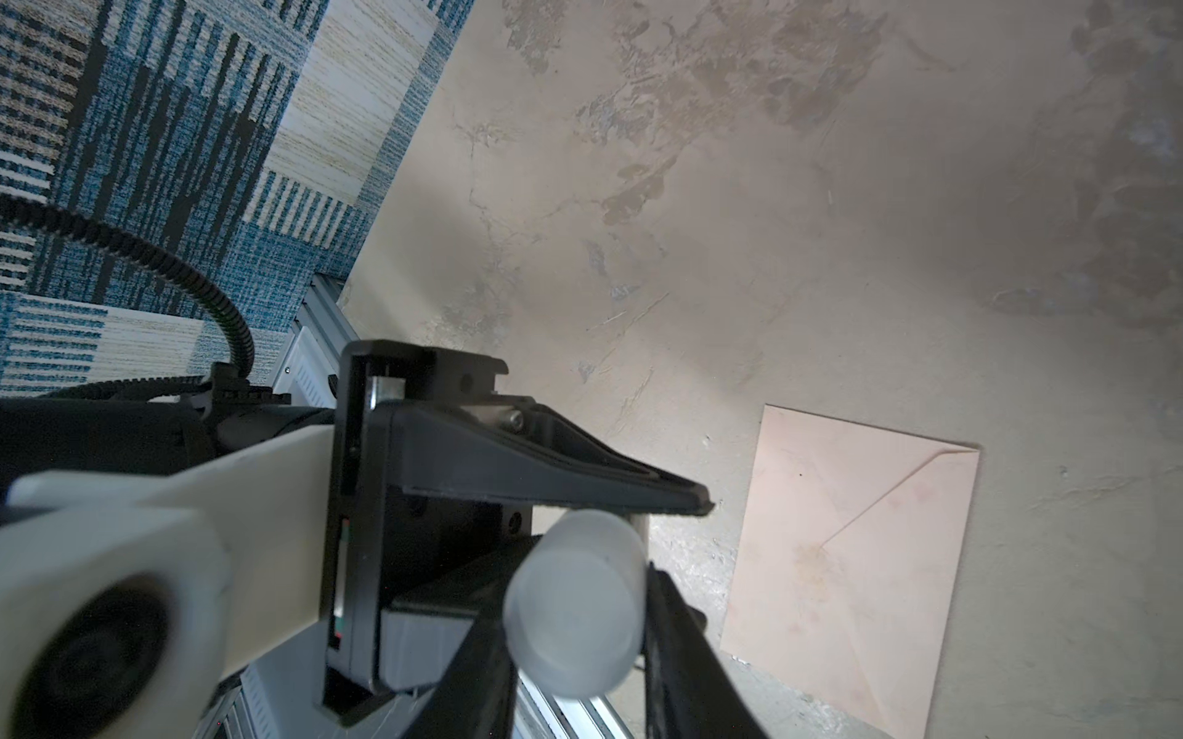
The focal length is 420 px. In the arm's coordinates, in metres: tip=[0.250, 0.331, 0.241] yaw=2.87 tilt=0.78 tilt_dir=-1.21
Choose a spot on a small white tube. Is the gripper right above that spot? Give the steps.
Small white tube: pixel (577, 608)
Spot straight below the gripper: (580, 602)
Error right in the image ≈ 0.010 m
Error up in the image ≈ 0.006 m
Image right, in the arm's axes = (cos(yaw), sin(yaw)) = (cos(2.87), sin(2.87)) = (-0.963, 0.268)
Image up, in the arm's axes = (-sin(yaw), cos(yaw)) = (-0.268, -0.963)
Move = error right * image right + error up * image up = 0.010 * (-0.963, 0.268) + 0.006 * (-0.268, -0.963) = (-0.011, -0.003) m
Goal = tip + move = (0.250, 0.331) + (-0.011, -0.003) = (0.239, 0.328) m
Length of the move = sqrt((-0.011)^2 + (-0.003)^2) = 0.011 m
Lined up (within 0.02 m)? 0.011 < 0.02, so yes
